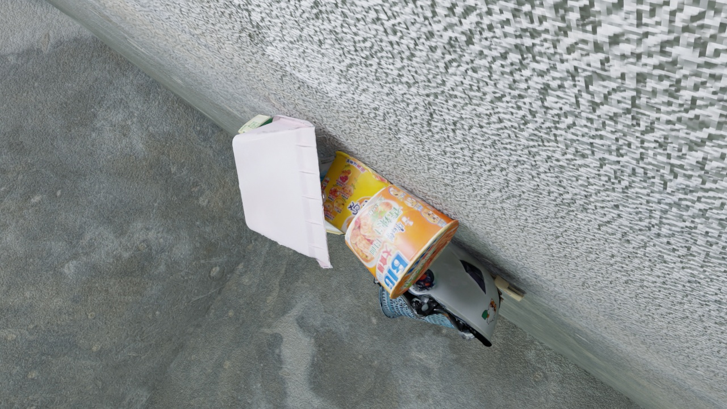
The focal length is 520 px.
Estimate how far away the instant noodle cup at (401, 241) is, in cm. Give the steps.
Opposite edges: (453, 219), (390, 297)
Physical size ≈ 15.0 cm
Size in pixels = sqrt((453 - 390)^2 + (297 - 219)^2) = 100 px
Distance = focal length * physical size / size in pixels = 520 * 15.0 / 100 = 78.0 cm
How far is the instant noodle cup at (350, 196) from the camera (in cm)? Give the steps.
Opposite edges: (371, 168), (327, 231)
Physical size ≈ 12.9 cm
Size in pixels = sqrt((371 - 327)^2 + (231 - 168)^2) = 77 px
Distance = focal length * physical size / size in pixels = 520 * 12.9 / 77 = 87.1 cm
